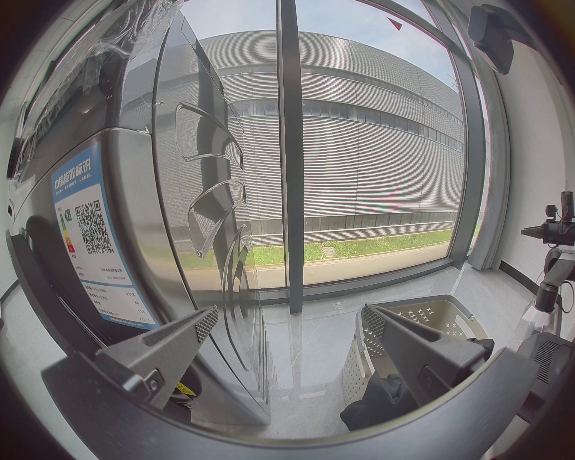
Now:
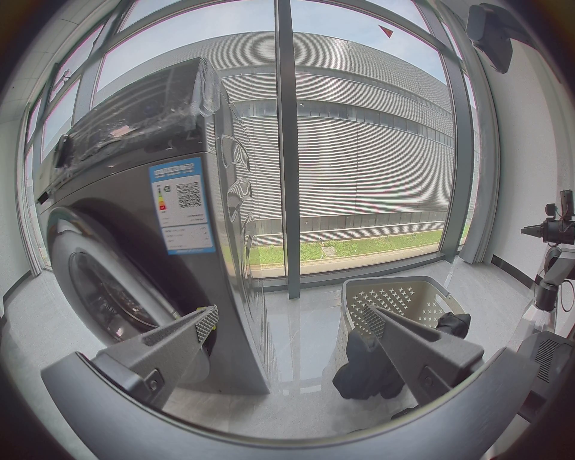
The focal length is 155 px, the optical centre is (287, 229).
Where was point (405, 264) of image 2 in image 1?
[414, 272]
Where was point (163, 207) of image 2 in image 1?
[71, 247]
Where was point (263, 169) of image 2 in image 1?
[263, 168]
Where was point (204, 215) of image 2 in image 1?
[124, 271]
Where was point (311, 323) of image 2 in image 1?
[315, 342]
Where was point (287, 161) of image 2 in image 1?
[289, 160]
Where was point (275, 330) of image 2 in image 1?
[274, 351]
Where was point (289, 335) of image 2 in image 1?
[290, 357]
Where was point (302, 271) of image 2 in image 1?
[304, 282]
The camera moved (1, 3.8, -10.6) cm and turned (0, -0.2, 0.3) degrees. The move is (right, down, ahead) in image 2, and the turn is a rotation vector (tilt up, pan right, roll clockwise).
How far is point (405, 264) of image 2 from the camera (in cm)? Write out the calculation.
In image 1: (414, 272)
Lens distortion: too large to triangulate
Estimated depth: about 103.3 cm
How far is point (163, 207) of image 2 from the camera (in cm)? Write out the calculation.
In image 1: (71, 247)
Lens distortion: too large to triangulate
Estimated depth: about 14.9 cm
